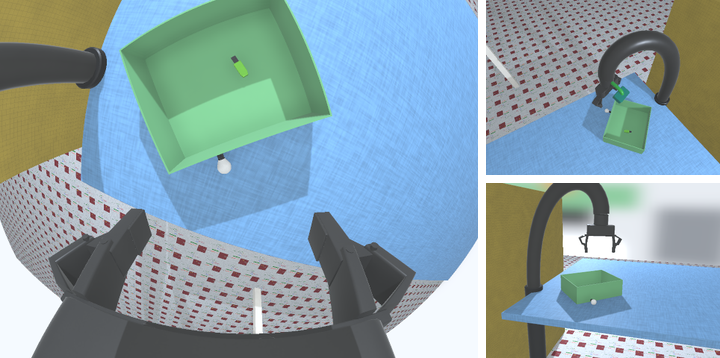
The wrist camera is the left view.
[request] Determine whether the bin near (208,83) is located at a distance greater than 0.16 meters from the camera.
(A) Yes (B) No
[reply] (A) Yes
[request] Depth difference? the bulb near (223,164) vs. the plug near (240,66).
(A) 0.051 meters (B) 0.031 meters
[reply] (A) 0.051 meters
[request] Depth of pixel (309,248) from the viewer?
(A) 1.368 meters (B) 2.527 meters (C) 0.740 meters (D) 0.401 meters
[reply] (D) 0.401 meters
